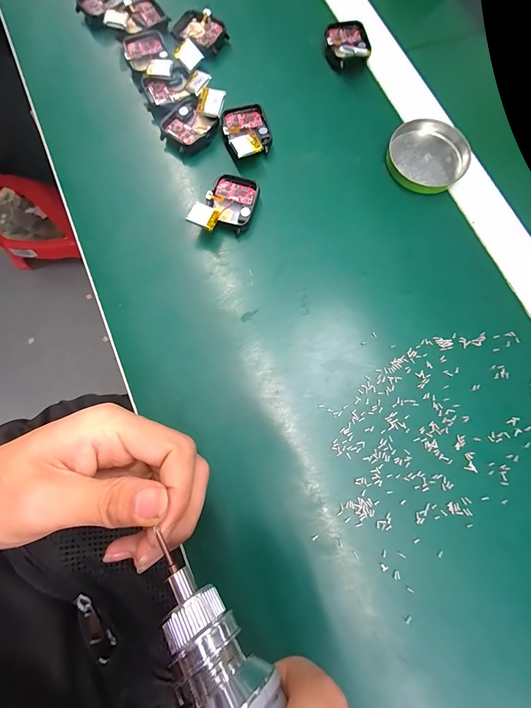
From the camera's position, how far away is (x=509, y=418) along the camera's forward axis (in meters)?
0.217

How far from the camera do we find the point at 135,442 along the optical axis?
5.72 inches

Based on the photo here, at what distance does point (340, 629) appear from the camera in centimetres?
19.0

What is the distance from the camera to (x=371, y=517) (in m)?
0.202

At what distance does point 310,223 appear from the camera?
10.05 inches

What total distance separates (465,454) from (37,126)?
0.441 m

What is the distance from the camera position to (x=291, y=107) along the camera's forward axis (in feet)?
0.917

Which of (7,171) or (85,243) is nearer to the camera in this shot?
(85,243)

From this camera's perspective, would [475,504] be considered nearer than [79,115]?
Yes

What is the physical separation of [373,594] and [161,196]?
0.331 metres

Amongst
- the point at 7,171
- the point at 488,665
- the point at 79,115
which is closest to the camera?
the point at 488,665

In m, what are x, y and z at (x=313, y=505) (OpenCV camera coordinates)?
(0.032, 0.101, 0.204)

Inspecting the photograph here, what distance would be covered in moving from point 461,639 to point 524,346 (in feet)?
0.658

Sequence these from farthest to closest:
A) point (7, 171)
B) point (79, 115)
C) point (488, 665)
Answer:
point (7, 171) > point (79, 115) > point (488, 665)

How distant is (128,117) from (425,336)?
31.7 centimetres

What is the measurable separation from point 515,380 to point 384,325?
0.101 metres

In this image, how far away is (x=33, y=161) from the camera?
0.577 metres

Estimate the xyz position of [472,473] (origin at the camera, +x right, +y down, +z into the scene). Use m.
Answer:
(0.140, 0.081, 0.208)

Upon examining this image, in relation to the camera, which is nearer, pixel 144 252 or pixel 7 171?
pixel 144 252

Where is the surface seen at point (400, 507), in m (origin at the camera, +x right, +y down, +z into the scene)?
(0.089, 0.102, 0.203)

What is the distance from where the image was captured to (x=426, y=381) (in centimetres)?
22.2

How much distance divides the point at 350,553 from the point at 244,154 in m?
0.302

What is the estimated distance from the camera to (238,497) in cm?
20.4
